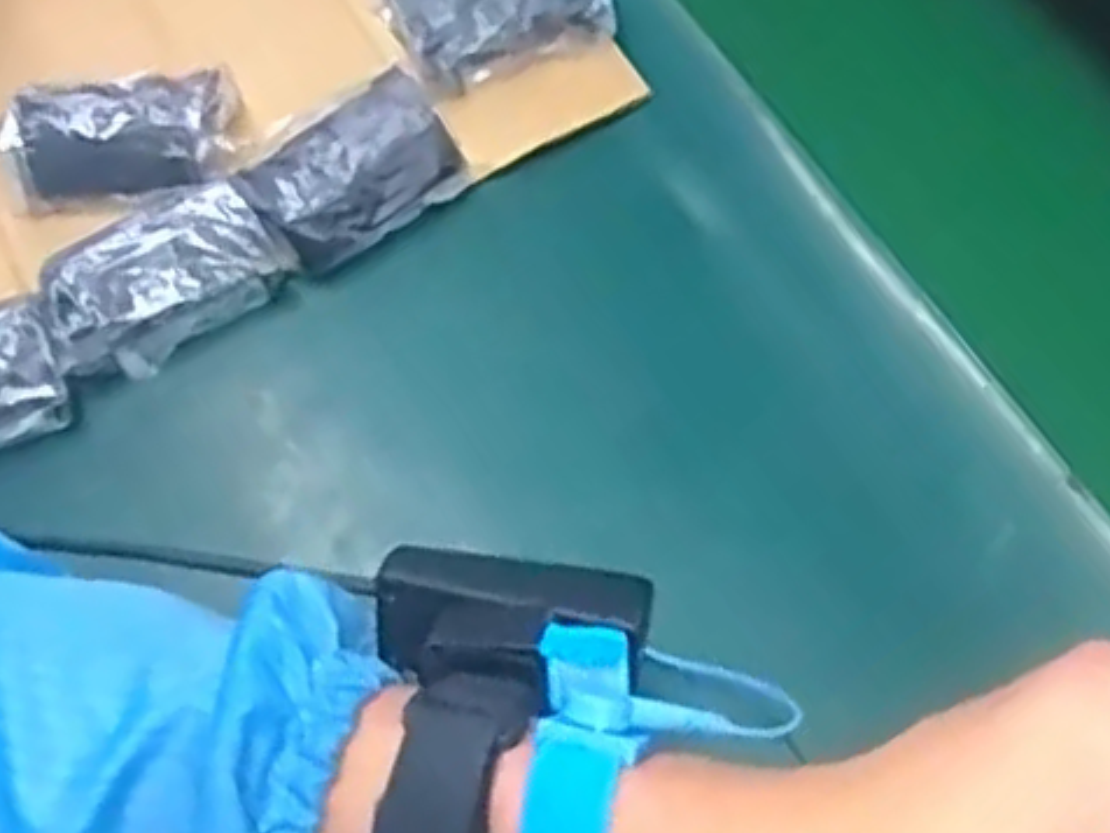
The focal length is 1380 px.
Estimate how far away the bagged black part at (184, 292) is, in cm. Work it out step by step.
Edge pixels: (61, 363), (278, 233)
Physical size: about 8.4 cm
Size in the image = sqrt((278 - 61)^2 + (363 - 233)^2) = 253 px
Distance = focal length * physical size / size in the image = 1380 * 8.4 / 253 = 45.8 cm
